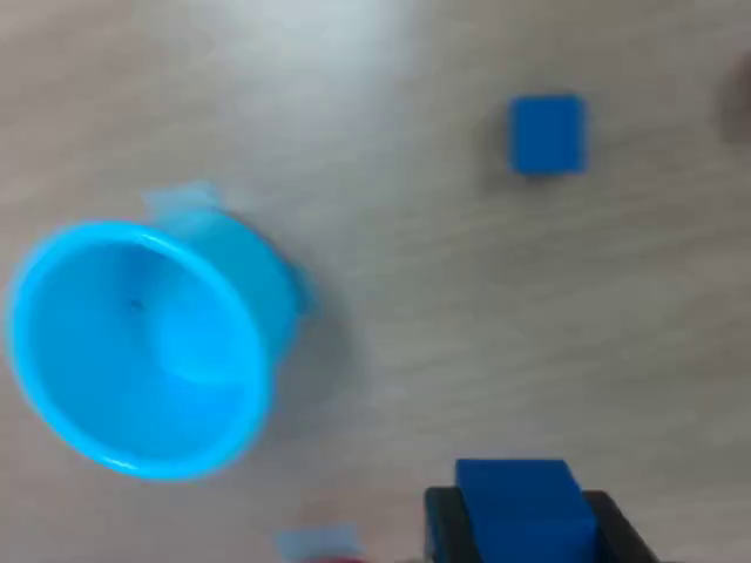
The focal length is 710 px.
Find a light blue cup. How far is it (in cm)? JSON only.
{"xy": [140, 351], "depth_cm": 33.5}
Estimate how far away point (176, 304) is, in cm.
33.4
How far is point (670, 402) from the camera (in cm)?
31.1
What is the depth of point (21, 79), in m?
0.319
